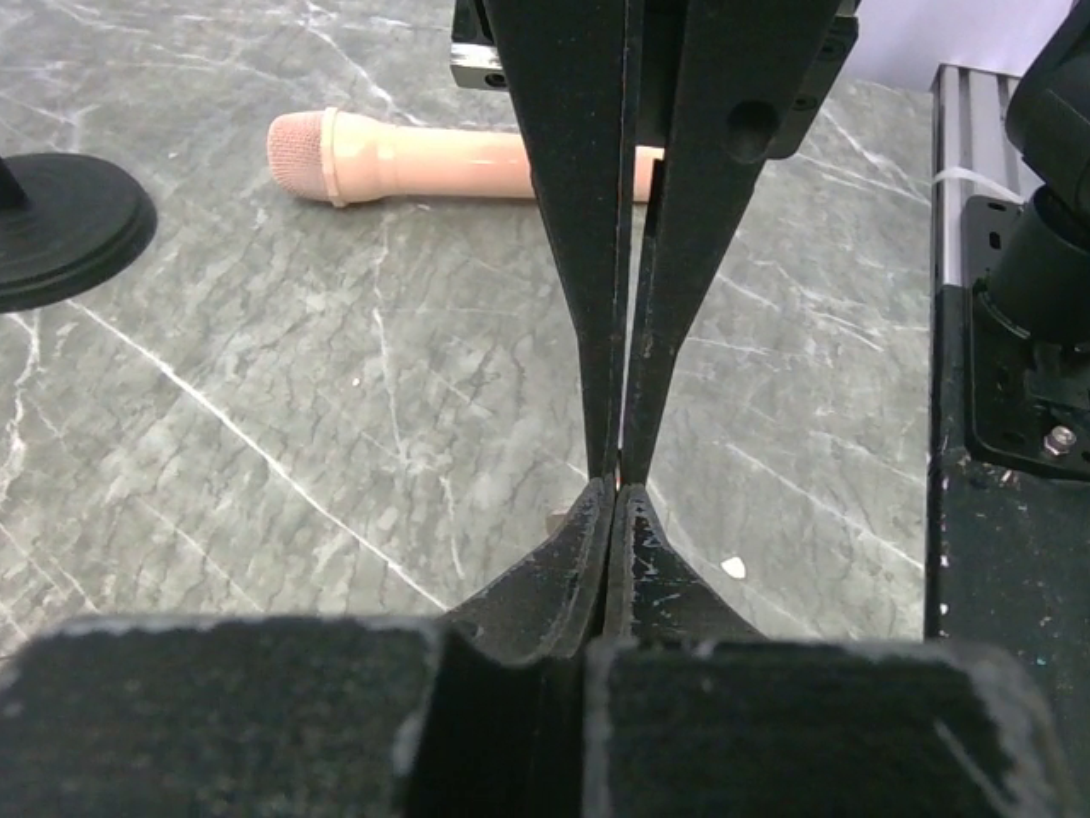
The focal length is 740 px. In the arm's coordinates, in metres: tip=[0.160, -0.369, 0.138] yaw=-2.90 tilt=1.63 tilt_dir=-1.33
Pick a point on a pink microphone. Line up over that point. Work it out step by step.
Pink microphone: at (423, 157)
Going straight down, the gripper lands at: (604, 719)
Offset right in the image ≈ -0.109 m
Offset up in the image ≈ 0.268 m
Image right, in the arm's axes = (cos(yaw), sin(yaw)) = (cos(-2.90), sin(-2.90)) = (-0.971, -0.239)
Image up, in the arm's axes = (-sin(yaw), cos(yaw)) = (0.239, -0.971)
Move = offset right * image right + offset up * image up = -0.109 * (-0.971, -0.239) + 0.268 * (0.239, -0.971) = (0.170, -0.234) m
Goal = tip + move = (0.160, -0.369) + (0.170, -0.234) = (0.330, -0.603) m
Distance to move = sqrt(0.170^2 + (-0.234)^2) = 0.289 m
Lined up already (within 0.02 m)? 0.289 >= 0.02, so no
